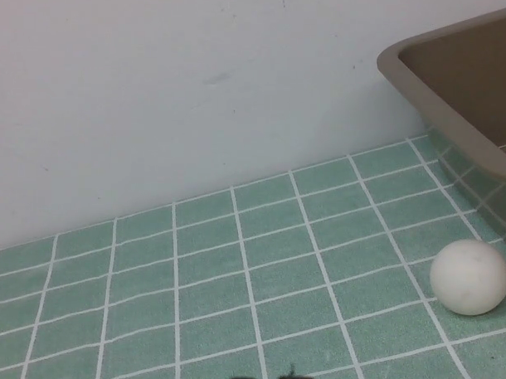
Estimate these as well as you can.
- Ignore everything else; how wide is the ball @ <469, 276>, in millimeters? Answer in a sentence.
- To grasp the ball @ <469, 276>, the gripper must open about 39 mm.
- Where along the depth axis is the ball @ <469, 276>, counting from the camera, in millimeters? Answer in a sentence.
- In camera coordinates, the ball @ <469, 276> has a depth of 379 mm.
